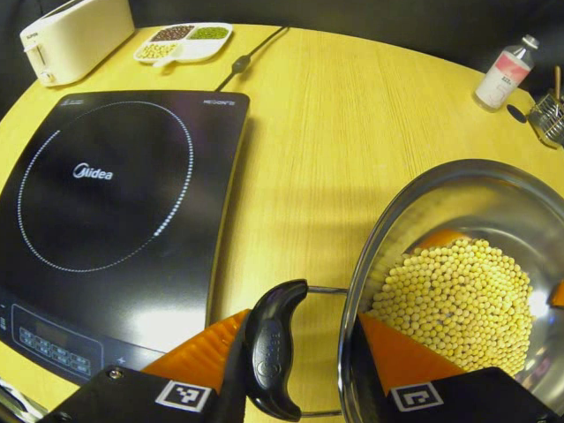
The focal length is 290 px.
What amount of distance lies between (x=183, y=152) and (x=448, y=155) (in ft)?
1.017

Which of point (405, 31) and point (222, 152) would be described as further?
point (405, 31)

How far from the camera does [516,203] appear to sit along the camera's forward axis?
0.572ft

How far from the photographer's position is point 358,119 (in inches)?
12.72

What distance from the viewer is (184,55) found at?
0.349 m

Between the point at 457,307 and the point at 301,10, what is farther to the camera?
the point at 301,10

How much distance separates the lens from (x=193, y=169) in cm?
22.4

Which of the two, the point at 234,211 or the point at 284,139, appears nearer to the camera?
the point at 234,211

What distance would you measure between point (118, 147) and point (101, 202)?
0.064 metres

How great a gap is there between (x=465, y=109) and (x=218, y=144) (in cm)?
39.3

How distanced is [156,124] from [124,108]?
57 millimetres

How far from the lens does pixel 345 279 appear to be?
0.233m

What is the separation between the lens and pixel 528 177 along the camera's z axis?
6.30 inches

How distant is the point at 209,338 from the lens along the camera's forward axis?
0.110 metres

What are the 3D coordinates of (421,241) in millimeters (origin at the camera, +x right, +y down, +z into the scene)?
(106, 27, 196)

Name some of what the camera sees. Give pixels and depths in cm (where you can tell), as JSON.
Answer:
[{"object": "wooden table", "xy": [312, 132], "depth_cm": 30.6}, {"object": "wire basket", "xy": [553, 118]}, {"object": "divided dish", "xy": [183, 40], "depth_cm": 36.7}, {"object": "glossy black induction cooktop", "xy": [114, 215], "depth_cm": 19.8}, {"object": "bottle", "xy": [505, 77], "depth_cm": 28.3}, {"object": "black curved handle", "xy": [274, 348], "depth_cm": 10.7}]

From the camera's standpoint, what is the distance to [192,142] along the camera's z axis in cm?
23.6

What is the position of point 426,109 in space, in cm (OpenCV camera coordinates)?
(20.9, -16.8, 34.7)
